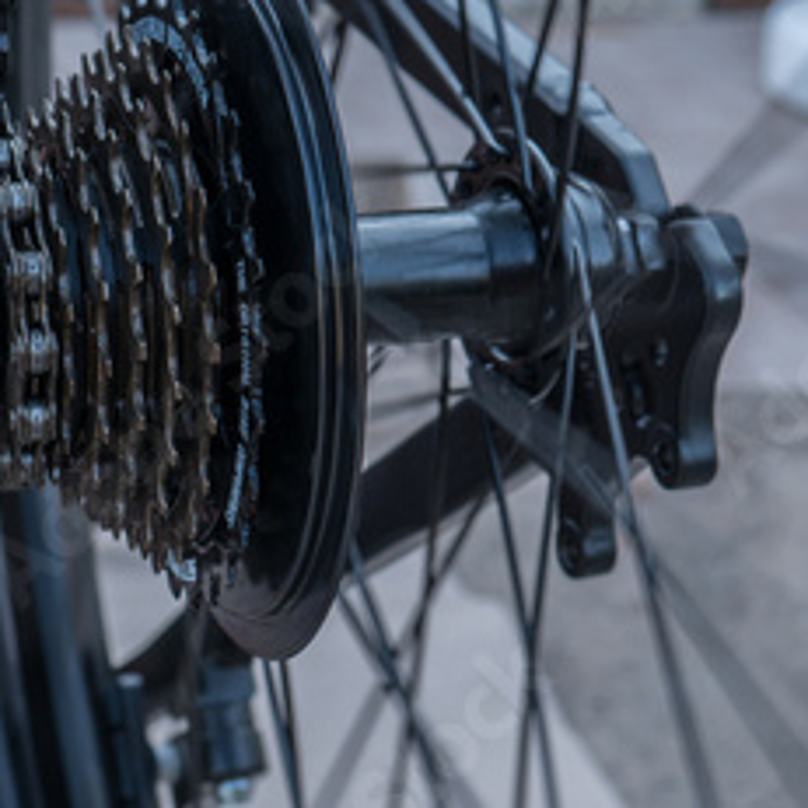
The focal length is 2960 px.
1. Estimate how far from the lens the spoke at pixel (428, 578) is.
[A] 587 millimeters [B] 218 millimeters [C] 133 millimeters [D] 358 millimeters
[A]
